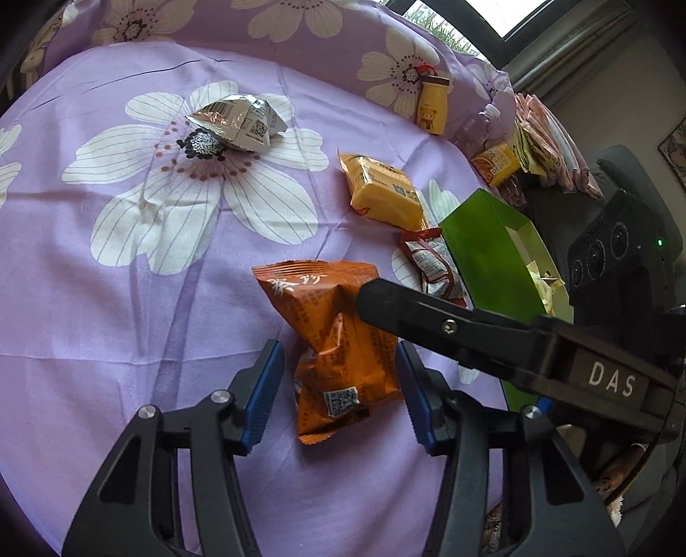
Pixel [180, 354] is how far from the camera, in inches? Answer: 4.2in
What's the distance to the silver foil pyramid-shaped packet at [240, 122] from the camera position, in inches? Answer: 6.3in
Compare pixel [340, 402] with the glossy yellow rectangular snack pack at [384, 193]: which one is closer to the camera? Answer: pixel [340, 402]
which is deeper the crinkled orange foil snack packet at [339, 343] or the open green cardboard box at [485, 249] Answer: the open green cardboard box
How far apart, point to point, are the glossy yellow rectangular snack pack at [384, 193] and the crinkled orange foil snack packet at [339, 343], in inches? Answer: 5.6in
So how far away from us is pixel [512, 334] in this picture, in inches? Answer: 2.3in
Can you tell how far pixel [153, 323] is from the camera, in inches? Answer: 4.2in
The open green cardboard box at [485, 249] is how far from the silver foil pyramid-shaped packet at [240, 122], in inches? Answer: 9.8in
